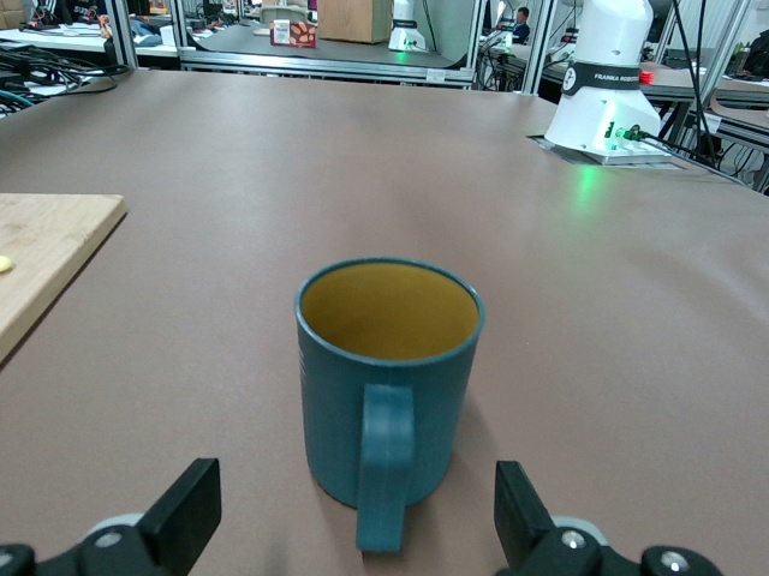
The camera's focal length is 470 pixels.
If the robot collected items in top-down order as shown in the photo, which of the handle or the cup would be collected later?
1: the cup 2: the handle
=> 2
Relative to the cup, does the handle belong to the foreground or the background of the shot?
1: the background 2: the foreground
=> 2
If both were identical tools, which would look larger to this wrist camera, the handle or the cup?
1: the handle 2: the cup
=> 1
